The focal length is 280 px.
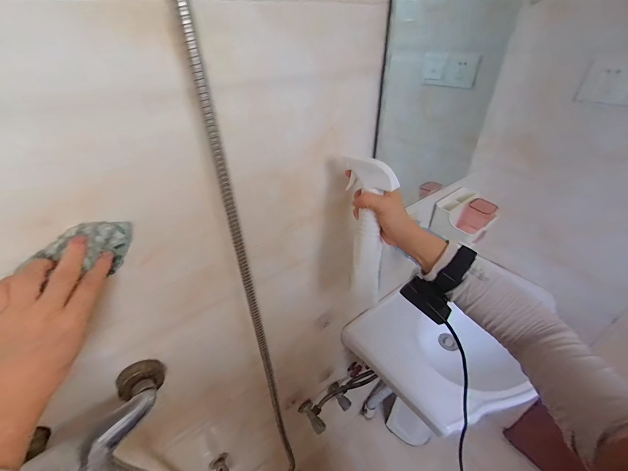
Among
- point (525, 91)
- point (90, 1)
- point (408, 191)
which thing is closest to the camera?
point (90, 1)

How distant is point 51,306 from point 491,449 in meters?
1.600

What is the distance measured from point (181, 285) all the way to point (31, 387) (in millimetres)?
187

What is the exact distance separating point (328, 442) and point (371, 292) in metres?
1.120

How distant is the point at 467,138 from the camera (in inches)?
34.53

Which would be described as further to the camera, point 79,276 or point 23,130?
point 79,276

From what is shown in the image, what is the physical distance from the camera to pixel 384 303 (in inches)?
30.19

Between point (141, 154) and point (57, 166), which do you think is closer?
point (57, 166)

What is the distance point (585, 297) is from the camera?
2.999 feet

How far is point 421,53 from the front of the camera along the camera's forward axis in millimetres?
888

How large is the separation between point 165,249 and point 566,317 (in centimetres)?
130.2

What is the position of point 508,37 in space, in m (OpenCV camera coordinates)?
(0.427, -0.434, 0.610)

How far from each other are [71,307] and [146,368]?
0.192 meters

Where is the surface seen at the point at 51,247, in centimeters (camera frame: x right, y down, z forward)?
(-25.5, 1.1, 27.1)

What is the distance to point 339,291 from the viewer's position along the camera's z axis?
2.058 feet

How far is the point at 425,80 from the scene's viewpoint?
3.089ft

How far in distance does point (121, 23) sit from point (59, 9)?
40 mm

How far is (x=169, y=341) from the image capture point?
0.447 metres

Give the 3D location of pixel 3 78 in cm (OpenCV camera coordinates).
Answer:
(-24.5, -12.4, 22.0)

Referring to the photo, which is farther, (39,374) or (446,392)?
(446,392)

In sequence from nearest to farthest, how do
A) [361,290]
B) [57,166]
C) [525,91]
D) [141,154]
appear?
1. [57,166]
2. [141,154]
3. [361,290]
4. [525,91]

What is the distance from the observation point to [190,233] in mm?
373

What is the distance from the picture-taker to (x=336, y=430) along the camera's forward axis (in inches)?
49.24
